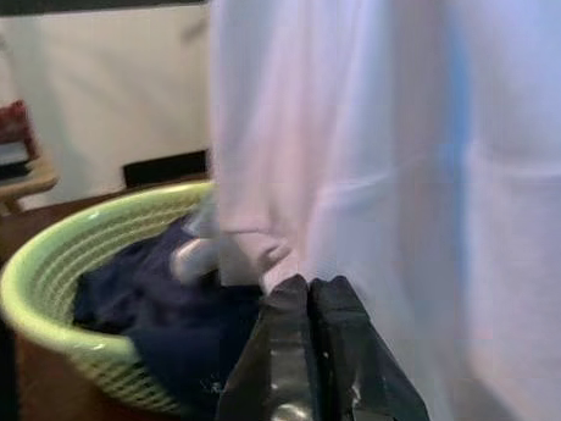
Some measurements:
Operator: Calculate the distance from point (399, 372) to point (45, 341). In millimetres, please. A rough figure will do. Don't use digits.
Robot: Two hundred thirty-three millimetres
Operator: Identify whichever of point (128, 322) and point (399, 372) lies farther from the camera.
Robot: Point (128, 322)
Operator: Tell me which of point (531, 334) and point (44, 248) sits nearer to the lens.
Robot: Point (531, 334)
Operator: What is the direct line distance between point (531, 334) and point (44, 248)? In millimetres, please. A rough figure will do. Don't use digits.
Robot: Three hundred seventy-eight millimetres
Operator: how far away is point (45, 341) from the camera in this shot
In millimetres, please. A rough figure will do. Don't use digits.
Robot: Two hundred fifty-three millimetres
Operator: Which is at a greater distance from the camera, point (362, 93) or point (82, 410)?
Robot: Point (82, 410)
